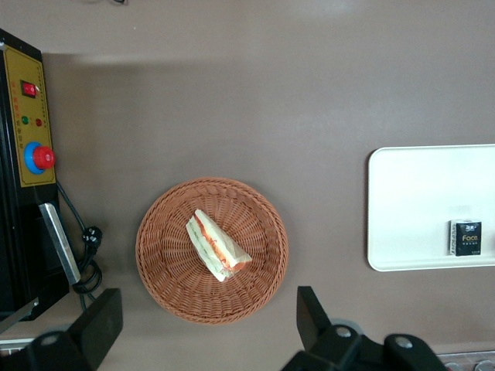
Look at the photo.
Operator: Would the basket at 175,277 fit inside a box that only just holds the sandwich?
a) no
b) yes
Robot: a)
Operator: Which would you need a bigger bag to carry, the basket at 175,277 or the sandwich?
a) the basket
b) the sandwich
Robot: a)
